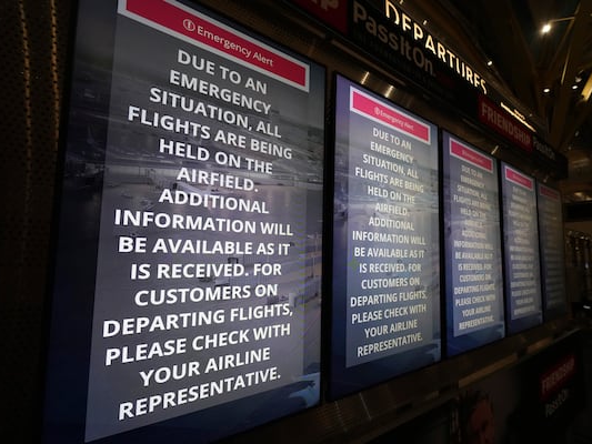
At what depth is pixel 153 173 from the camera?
1063 millimetres

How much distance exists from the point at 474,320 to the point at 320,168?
169cm

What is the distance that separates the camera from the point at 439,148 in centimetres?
229

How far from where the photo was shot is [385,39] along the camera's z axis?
186 cm

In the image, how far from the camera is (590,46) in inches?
274

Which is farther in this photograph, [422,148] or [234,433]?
[422,148]

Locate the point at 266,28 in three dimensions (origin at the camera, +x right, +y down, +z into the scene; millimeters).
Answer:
(-119, -777, 1487)

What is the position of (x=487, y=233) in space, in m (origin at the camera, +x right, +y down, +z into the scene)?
(1.41, 0.09, 2.70)

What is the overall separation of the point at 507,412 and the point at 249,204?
2.86 metres

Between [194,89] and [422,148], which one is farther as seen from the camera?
[422,148]

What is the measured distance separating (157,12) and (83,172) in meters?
0.54

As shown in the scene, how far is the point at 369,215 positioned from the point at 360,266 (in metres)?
0.25

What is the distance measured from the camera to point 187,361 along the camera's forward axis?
109 centimetres

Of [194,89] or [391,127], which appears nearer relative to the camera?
[194,89]

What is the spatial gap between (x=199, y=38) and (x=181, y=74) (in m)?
0.16

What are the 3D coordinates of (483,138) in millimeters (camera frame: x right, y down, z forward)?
(1512, -675, 2949)

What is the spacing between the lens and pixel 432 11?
4.09 metres

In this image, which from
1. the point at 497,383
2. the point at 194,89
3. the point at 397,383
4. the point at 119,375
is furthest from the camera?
the point at 497,383

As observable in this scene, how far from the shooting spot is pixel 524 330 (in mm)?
3148

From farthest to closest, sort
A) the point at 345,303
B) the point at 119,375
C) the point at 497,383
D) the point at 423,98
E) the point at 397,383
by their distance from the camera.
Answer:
the point at 497,383 → the point at 423,98 → the point at 397,383 → the point at 345,303 → the point at 119,375

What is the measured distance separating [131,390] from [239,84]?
39.5 inches

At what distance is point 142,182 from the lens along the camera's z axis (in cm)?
104

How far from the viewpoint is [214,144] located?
1.20 meters
